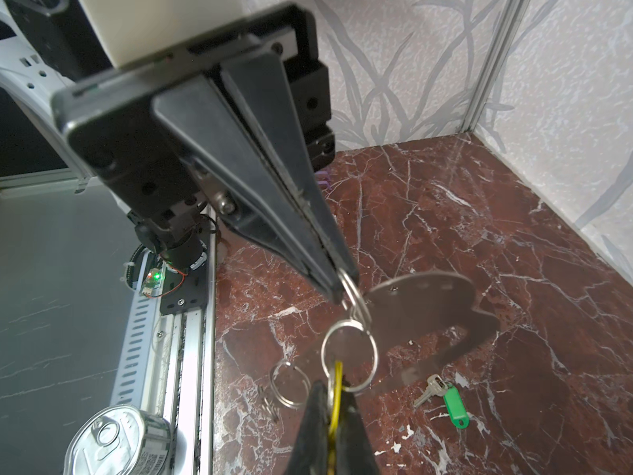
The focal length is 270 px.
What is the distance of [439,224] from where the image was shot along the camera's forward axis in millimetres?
543

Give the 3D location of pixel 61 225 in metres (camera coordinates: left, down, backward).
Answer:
(0.516, -0.024, -0.567)

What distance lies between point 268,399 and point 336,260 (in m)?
0.347

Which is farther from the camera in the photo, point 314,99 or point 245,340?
point 245,340

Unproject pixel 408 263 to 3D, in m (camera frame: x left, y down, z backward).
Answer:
(-0.171, 0.045, -0.487)

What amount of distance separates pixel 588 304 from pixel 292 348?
0.493 m

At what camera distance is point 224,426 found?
345 millimetres

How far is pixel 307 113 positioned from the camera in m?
0.134

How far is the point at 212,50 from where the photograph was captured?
0.096 metres

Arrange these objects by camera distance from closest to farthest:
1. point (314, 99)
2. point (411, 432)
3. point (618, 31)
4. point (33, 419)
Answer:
1. point (314, 99)
2. point (411, 432)
3. point (33, 419)
4. point (618, 31)

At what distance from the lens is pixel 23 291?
473 mm

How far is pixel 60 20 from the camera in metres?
0.147

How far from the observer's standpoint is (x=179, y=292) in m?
0.455

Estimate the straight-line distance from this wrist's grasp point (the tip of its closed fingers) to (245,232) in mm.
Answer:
69

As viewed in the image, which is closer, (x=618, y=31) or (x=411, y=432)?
(x=411, y=432)

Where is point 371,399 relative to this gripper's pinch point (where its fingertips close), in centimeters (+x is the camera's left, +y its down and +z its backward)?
(-7.1, 15.4, -26.2)

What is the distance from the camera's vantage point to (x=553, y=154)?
1.900ft

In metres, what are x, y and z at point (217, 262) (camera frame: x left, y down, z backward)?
(0.182, 0.043, -0.500)

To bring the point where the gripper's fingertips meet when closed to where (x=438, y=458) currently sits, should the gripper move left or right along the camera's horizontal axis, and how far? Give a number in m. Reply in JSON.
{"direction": "right", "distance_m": 0.145}

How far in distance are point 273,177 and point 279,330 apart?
0.370 meters

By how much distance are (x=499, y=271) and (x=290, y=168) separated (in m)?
0.519

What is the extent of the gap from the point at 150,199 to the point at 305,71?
3.41 inches

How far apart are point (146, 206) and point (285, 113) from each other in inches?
2.92

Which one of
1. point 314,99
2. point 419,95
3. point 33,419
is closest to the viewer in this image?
point 314,99

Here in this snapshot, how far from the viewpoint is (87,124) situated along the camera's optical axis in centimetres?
8.4

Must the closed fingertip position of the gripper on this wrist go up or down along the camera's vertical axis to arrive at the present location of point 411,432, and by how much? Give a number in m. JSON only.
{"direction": "down", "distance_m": 0.180}

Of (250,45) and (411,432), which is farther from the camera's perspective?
(411,432)
